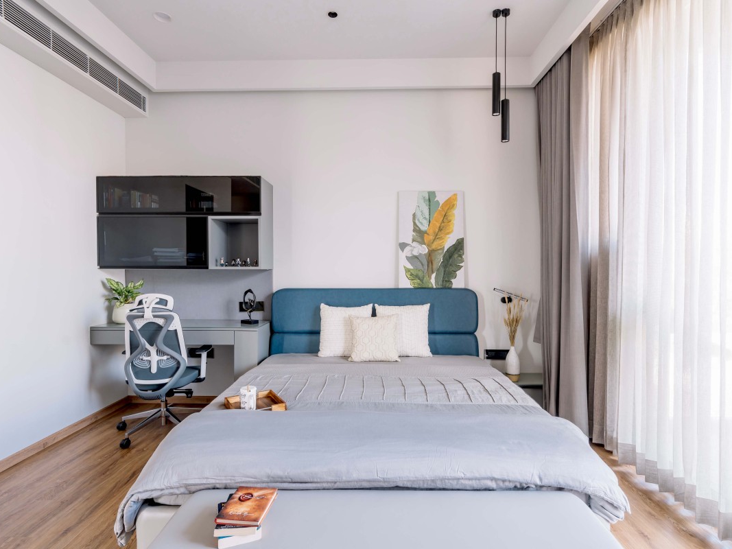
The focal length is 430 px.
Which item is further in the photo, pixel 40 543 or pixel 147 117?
pixel 147 117

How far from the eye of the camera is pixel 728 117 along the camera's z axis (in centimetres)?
179

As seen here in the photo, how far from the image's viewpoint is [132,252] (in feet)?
11.5

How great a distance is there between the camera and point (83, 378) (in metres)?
3.34

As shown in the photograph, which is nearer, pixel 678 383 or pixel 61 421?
pixel 678 383

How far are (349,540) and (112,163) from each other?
3650mm

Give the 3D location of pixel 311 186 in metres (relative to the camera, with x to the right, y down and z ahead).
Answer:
(-0.47, -0.76, 3.75)

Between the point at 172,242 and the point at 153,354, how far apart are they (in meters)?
0.95

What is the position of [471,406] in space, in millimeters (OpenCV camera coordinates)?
(517, 646, 2118)

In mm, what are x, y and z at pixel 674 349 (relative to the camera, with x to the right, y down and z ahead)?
(1521, 371, 2126)

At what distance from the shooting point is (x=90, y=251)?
3.44 metres

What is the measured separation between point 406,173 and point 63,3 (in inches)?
99.7

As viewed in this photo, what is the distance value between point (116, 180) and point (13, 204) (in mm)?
830

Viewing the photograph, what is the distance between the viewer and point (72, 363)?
322cm

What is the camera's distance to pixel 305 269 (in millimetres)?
3750

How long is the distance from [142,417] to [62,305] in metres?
1.00

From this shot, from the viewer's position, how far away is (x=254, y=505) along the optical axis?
1299 millimetres

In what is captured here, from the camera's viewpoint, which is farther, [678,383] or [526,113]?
[526,113]

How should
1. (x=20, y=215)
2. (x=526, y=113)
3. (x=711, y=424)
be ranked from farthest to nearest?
(x=526, y=113)
(x=20, y=215)
(x=711, y=424)

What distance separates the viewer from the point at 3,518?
2.12 m

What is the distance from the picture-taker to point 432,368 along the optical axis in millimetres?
2947

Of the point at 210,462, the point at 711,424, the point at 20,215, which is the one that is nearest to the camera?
the point at 210,462

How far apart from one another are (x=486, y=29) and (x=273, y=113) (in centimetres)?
183
